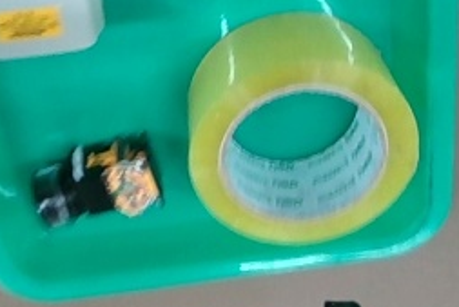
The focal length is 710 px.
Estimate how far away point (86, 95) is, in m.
0.379
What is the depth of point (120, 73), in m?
0.373
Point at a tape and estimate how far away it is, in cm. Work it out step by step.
Location: (322, 197)
Edges: (303, 13), (303, 242)
Span in the image = 242 - 13 = 229 px
True span ≈ 11.9 cm
Depth = focal length × true span / span in the image = 710 × 11.9 / 229 = 36.9 cm
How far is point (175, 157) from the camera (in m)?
0.399
